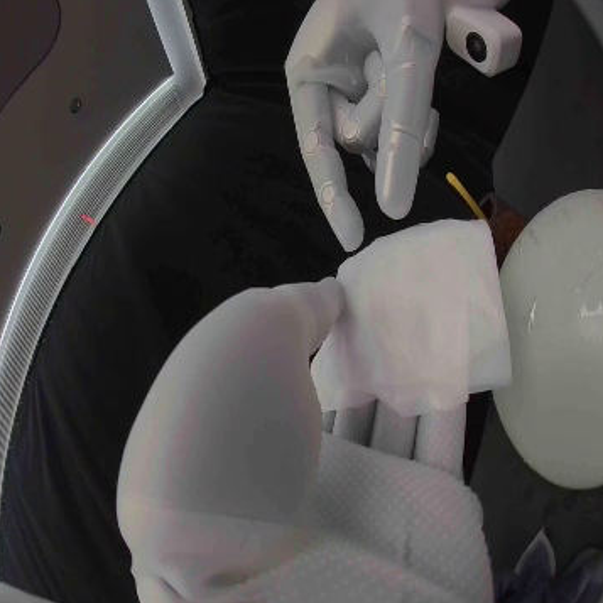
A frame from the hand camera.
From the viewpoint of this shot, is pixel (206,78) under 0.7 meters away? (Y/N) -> N
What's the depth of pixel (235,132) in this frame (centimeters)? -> 100.6 centimeters
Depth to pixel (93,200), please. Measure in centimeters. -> 85.6 centimeters
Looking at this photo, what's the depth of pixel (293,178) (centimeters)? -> 86.1 centimeters
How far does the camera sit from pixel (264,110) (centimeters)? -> 105.2 centimeters
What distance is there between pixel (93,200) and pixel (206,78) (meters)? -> 0.927 meters
